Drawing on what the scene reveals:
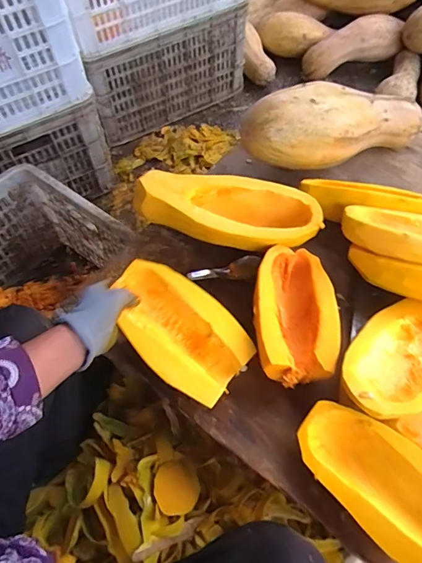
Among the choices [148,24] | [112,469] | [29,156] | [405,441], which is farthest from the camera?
[148,24]

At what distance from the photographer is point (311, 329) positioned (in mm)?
582

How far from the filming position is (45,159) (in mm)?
1042

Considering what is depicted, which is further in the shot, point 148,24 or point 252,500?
point 148,24

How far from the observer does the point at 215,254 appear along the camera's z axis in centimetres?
70.4

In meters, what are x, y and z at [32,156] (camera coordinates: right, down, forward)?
(-0.434, -0.303, 1.013)

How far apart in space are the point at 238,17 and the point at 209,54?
0.428ft

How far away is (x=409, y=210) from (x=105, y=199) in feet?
2.775

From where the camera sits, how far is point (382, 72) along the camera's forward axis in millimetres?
1477

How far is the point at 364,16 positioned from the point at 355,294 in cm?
125.0

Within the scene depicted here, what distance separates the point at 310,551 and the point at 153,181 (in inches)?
21.60

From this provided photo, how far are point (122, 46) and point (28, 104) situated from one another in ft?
1.176

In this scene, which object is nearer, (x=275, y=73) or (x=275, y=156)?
(x=275, y=156)

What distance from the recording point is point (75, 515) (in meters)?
0.649

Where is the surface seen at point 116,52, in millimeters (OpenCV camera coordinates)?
(-258, -621, 1133)

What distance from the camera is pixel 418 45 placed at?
131.9 cm

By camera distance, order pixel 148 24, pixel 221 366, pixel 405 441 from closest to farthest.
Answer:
pixel 405 441, pixel 221 366, pixel 148 24

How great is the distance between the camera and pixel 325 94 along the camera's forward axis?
69.3 cm

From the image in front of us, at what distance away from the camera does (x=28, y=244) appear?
1019 mm

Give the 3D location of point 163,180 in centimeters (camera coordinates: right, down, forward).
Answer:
(-8.0, -17.0, 70.2)

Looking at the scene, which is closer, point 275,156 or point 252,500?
point 252,500

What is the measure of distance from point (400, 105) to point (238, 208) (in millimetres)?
356

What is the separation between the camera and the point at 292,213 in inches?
25.77
